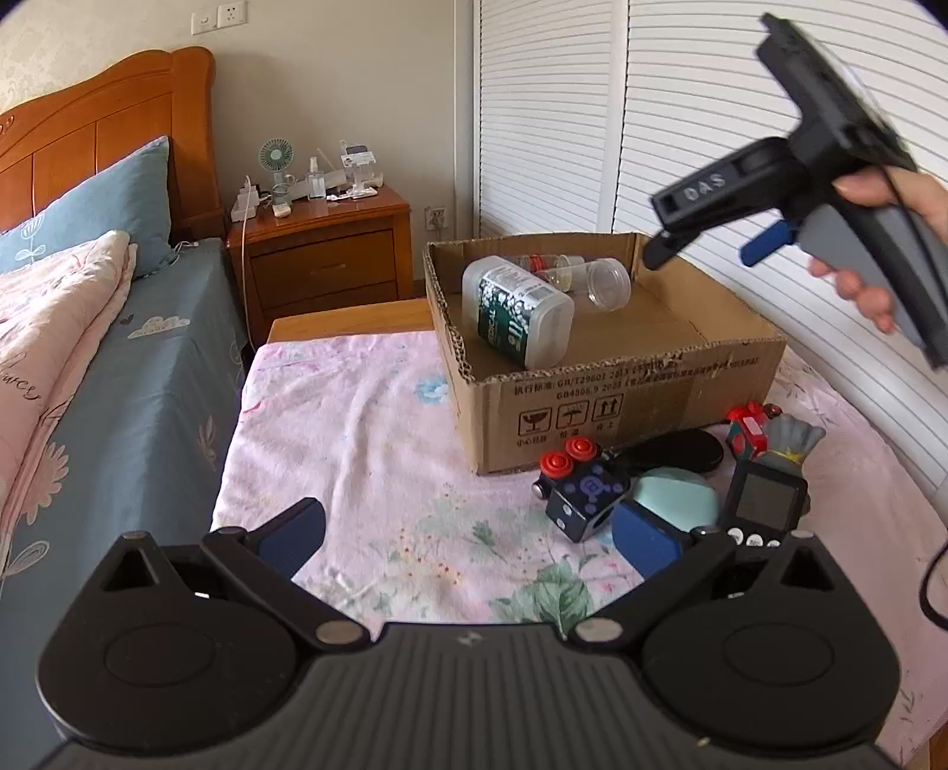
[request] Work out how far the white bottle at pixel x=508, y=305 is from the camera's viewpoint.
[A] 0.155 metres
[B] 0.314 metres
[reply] B
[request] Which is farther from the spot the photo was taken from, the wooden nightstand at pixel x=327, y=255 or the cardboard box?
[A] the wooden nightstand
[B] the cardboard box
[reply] A
